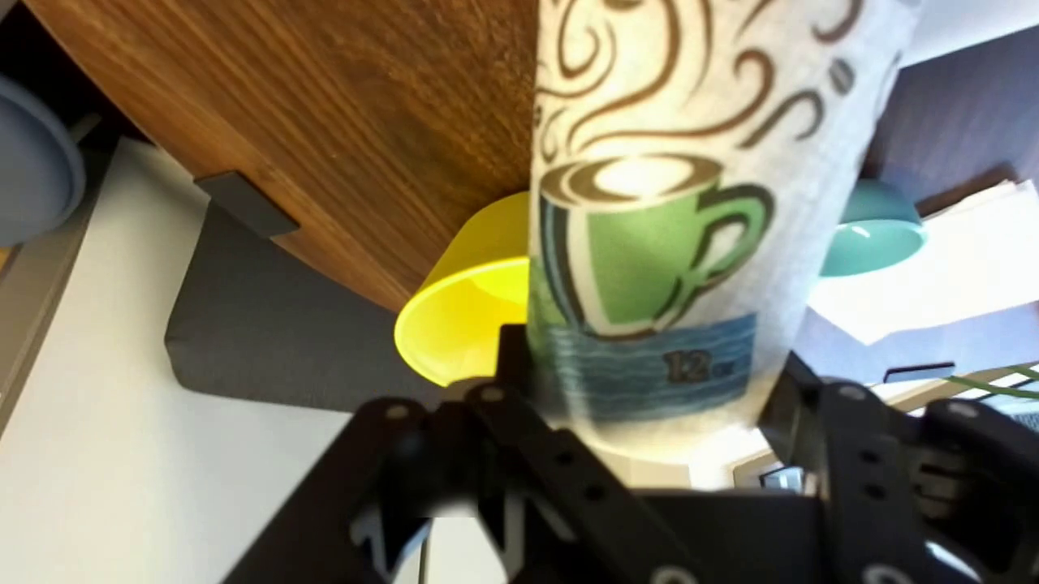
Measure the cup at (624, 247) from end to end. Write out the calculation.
Real span ~ 4.3 cm
Endpoints: (542, 254), (762, 236)
Span in the image = sqrt((762 - 542)**2 + (254 - 236)**2) = 221 px
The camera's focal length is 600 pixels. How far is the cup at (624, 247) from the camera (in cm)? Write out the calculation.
Depth = focal length * real span / span in the image = 600 * 4.3 / 221 = 11.7 cm
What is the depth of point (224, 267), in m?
1.392
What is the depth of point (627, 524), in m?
0.078
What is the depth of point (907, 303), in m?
0.380
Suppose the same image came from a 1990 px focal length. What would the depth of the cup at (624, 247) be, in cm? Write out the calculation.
Depth = focal length * real span / span in the image = 1990 * 4.3 / 221 = 38.7 cm
